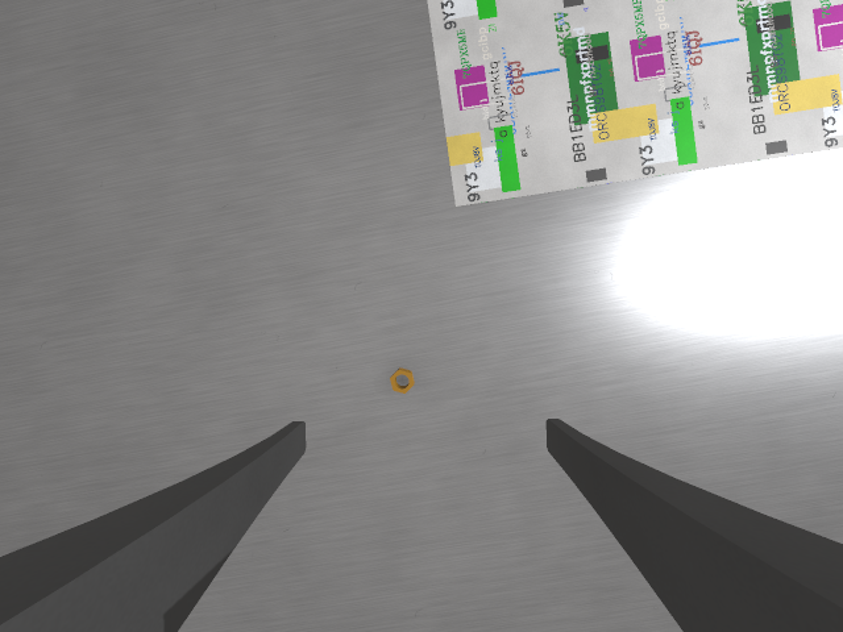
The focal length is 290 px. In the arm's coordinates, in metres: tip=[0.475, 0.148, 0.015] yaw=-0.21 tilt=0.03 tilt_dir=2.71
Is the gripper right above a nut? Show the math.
Nut: pixel (402, 387)
Where the gripper would land: (427, 395)
Error right in the image ≈ -0.014 m
Error up in the image ≈ 0.005 m
Image right, in the arm's axes = (cos(yaw), sin(yaw)) = (cos(-0.21), sin(-0.21)) = (0.978, -0.208)
Image up, in the arm's axes = (-sin(yaw), cos(yaw)) = (0.208, 0.978)
Move = error right × image right + error up × image up = -0.014 × (0.978, -0.208) + 0.005 × (0.208, 0.978) = (-0.013, 0.008) m
Goal = tip + move = (0.475, 0.148) + (-0.013, 0.008) = (0.462, 0.156) m
Distance to move = √((-0.013)² + 0.008²) = 0.015 m
Lined up (within 0.02 m)? 0.015 < 0.02, so yes
